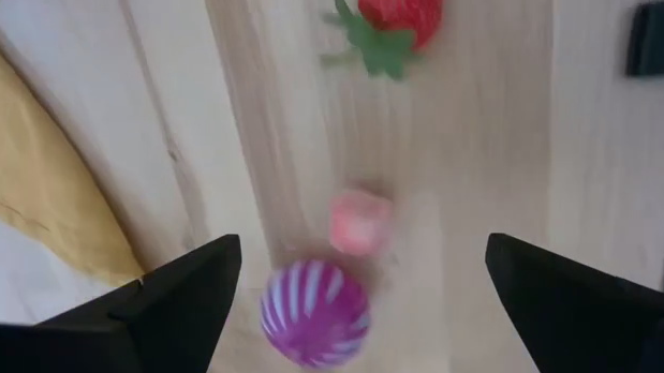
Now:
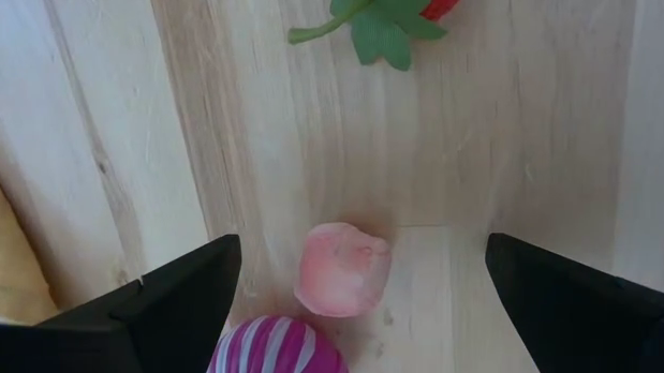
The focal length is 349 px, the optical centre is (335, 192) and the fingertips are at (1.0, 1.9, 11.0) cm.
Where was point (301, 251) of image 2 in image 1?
[329, 213]
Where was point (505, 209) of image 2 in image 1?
[474, 171]
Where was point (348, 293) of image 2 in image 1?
[365, 237]
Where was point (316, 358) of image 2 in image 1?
[344, 288]
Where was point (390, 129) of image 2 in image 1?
[392, 121]
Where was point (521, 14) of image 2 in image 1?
[479, 37]
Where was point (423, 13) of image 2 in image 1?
[411, 48]
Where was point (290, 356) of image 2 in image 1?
[324, 290]
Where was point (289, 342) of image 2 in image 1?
[323, 280]
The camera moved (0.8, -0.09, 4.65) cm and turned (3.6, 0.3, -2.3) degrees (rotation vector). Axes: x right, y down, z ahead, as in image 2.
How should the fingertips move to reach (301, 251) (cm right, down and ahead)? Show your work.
Same point in image 1: (329, 213)
Lens distortion: small
Corrected for the turn = (329, 213) rotated by (-3.6, -0.3, 2.3) degrees = (326, 235)
Disparity in x = 326 − 301 = 25 px
Pixels from centre = 326 − 335 = -9 px
Depth = (focal length × move right − pixels from centre × move ahead) / disparity = (349 × 0.8 − (-9) × 4.65) / 25 = (279.2 − (-41.85)) / 25 = 321.05 / 25 = 12.8 cm
Right of the camera = (x − centre x) × depth / focal length = (301 − 335) × 12.8 / 349 = -1.2 cm
Down from the camera = (y − centre y) × depth / focal length = (251 − 192) × 12.8 / 349 = 2.2 cm
From the fingertips = (right, down, depth) − fingertips = (-1.2, 2.2, 12.8) − (1.0, 1.9, 11.0) = (-2.2, 0.3, 1.8) cm
Would the fingertips close on that exact spot? no
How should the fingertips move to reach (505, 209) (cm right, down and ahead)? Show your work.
Same point in image 1: (474, 171)
Lens distortion: small
Corrected for the turn = (474, 171) rotated by (-3.6, -0.3, 2.3) degrees = (472, 199)
Disparity in x = 472 − 505 = -33 px
Pixels from centre = 472 − 335 = 137 px
Depth = (focal length × move right − pixels from centre × move ahead) / disparity = (349 × 0.8 − 137 × 4.65) / (-33) = (279.2 − 637.05) / (-33) = -357.85 / (-33) = 10.8 cm
Right of the camera = (x − centre x) × depth / focal length = (505 − 335) × 10.8 / 349 = 5.3 cm
Down from the camera = (y − centre y) × depth / focal length = (209 − 192) × 10.8 / 349 = 0.5 cm
From the fingertips = (right, down, depth) − fingertips = (5.3, 0.5, 10.8) − (1.0, 1.9, 11.0) = (4.3, -1.4, -0.2) cm
Would the fingertips close on that exact spot? maybe
